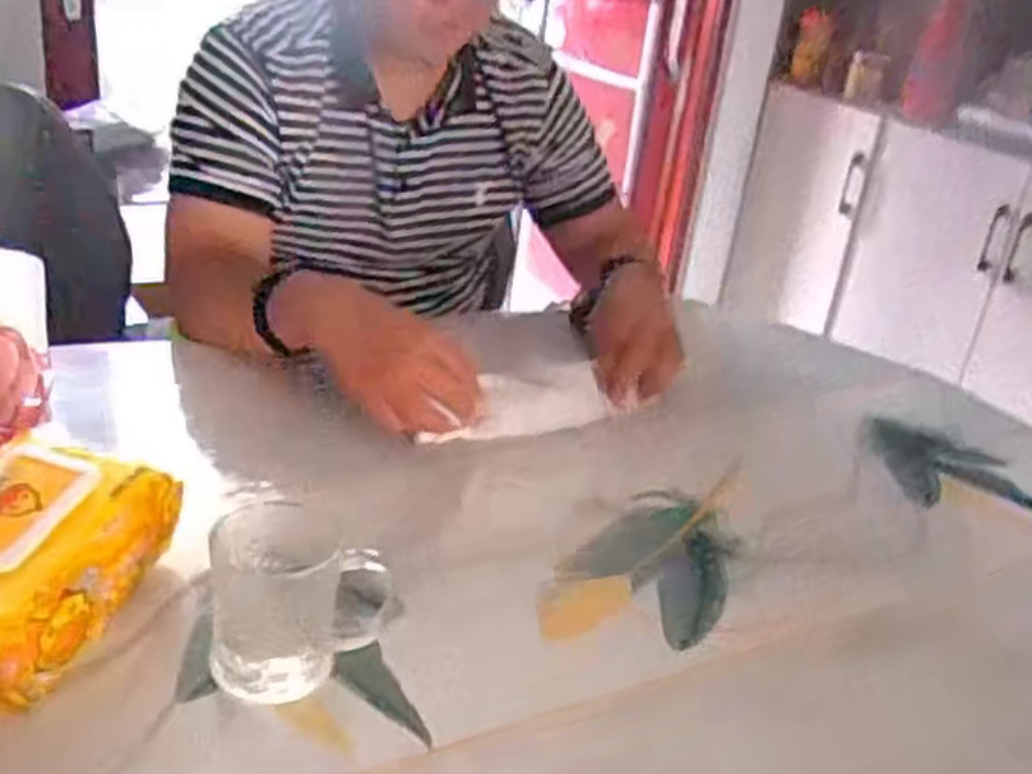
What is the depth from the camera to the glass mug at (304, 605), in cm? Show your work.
Edges: (287, 500), (287, 703)
True size across the view ≈ 11.7 cm
Size in the image = 703 - 500 = 203 px
Focal length ≈ 1020 px
Depth = focal length × true size / size in the image = 1020 × 11.7 / 203 = 58.8 cm
